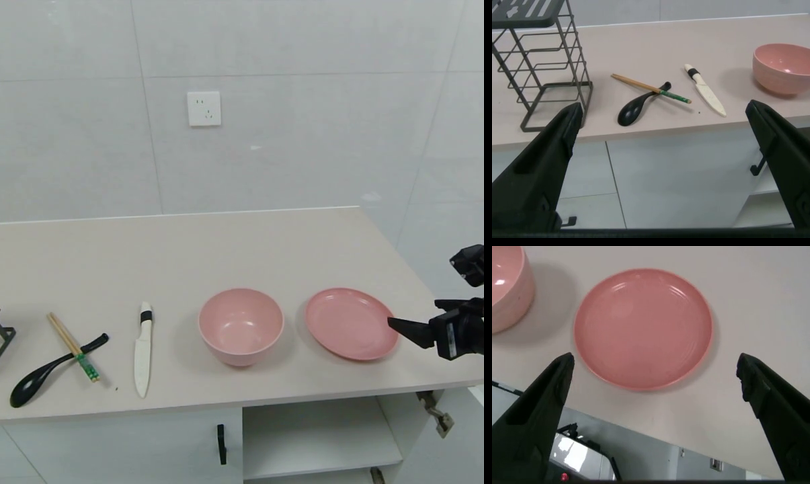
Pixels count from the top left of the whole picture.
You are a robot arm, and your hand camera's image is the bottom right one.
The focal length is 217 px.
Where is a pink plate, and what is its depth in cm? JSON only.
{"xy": [643, 327], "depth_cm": 29.1}
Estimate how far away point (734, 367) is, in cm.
26.1
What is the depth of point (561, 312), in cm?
30.7
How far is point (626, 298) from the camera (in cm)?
30.1
